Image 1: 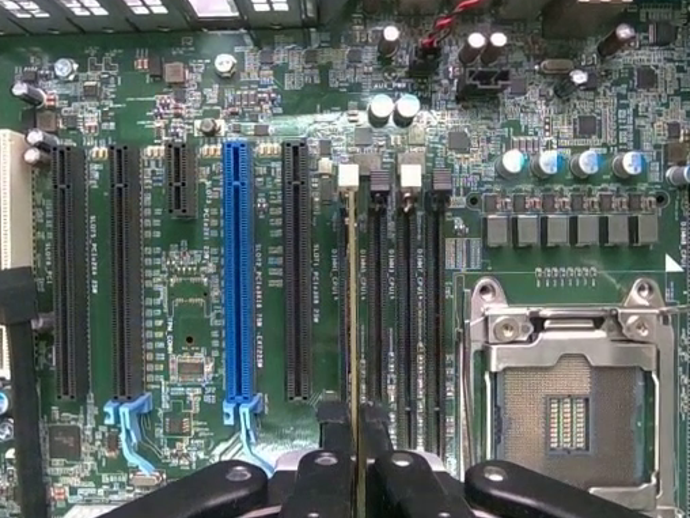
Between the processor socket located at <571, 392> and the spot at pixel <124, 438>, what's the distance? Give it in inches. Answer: 6.2 in
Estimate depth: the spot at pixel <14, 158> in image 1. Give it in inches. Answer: 7.1 in
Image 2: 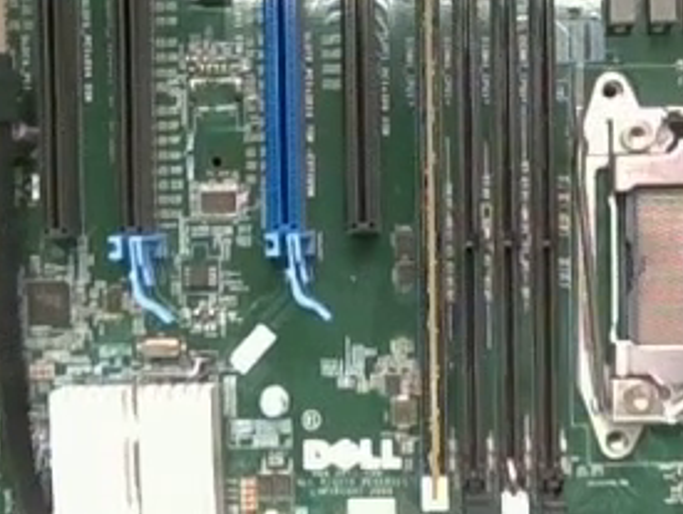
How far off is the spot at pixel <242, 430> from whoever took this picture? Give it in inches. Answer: 10.7 in
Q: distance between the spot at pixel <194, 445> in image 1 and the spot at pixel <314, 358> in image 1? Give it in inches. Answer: 2.2 in
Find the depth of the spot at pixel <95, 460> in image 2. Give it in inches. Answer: 10.5 in
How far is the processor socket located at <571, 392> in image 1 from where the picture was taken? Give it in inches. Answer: 7.6 in
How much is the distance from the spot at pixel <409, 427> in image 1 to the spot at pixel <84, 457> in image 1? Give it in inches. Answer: 4.7 in
